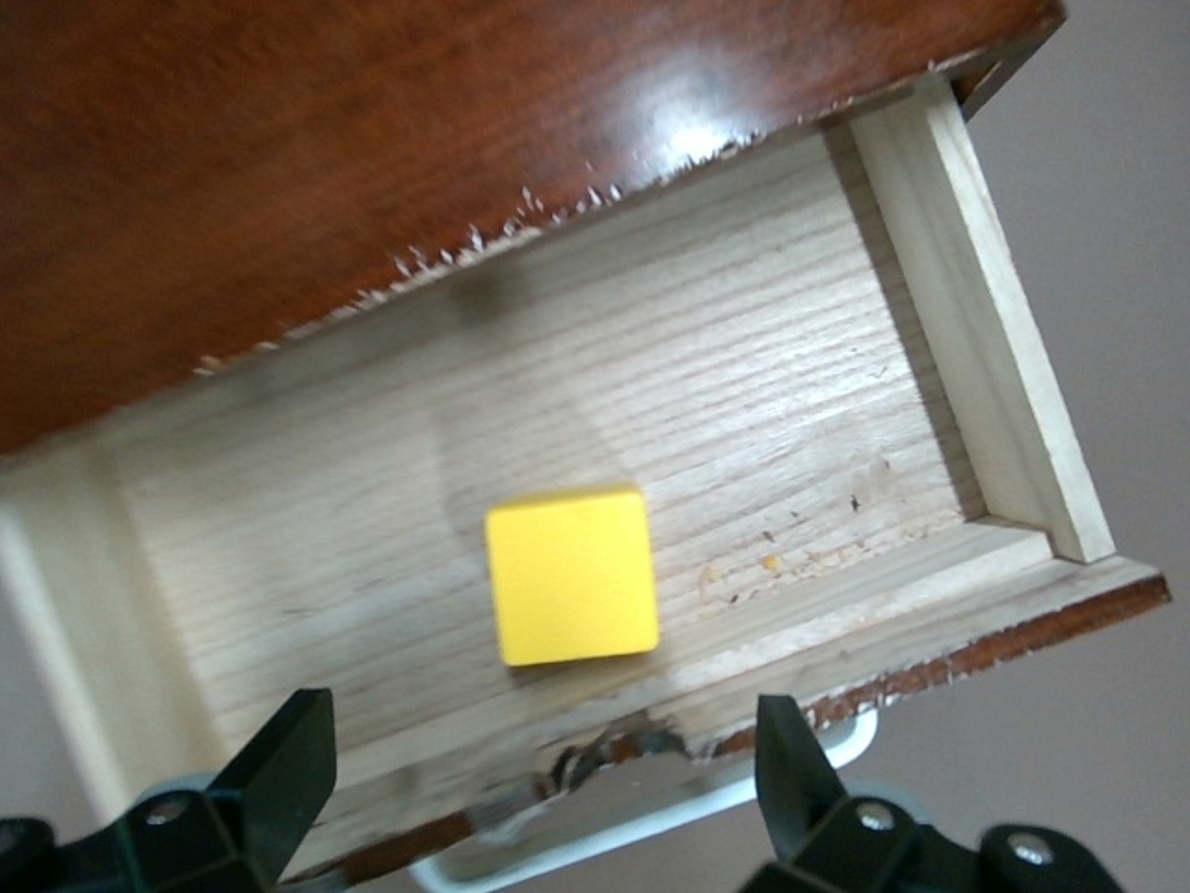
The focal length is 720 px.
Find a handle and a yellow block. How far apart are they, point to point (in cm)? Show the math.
Handle: at (555, 847), depth ≈ 23.8 cm
Yellow block: at (568, 549), depth ≈ 21.7 cm
Difference in the image plane ≈ 10.2 cm
Depth difference = 23.8 − 21.7 = 2.1 cm
Distance = √(difference in the image plane² + depth difference²) = √(10.2² + 2.1²) = 10.4 cm
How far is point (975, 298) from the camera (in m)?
0.221
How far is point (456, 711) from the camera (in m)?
0.269
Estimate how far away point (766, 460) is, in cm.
26.5
